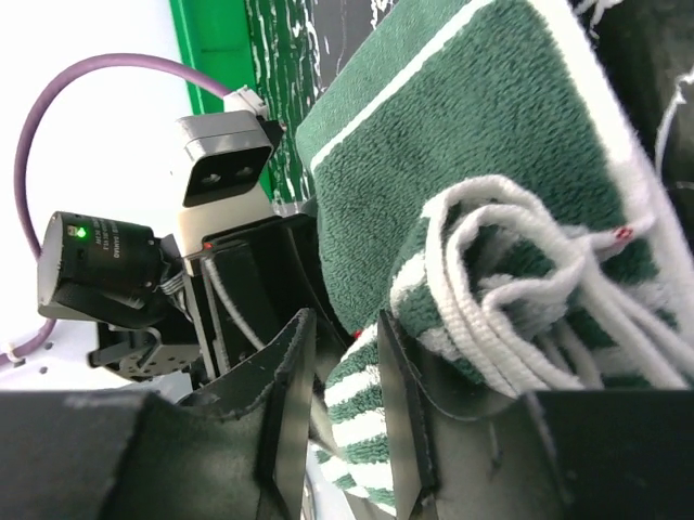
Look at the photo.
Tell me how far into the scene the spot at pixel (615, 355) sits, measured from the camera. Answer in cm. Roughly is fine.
It's roughly 9 centimetres from the lens.
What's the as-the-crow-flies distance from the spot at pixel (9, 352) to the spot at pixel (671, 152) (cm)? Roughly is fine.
~40 centimetres
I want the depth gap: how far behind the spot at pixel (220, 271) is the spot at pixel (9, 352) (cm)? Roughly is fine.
Something like 11 centimetres.
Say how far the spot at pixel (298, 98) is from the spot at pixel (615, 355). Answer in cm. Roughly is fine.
I get 29 centimetres.
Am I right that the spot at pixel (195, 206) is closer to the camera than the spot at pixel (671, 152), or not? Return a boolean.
False
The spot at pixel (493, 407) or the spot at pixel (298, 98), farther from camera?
My answer is the spot at pixel (298, 98).
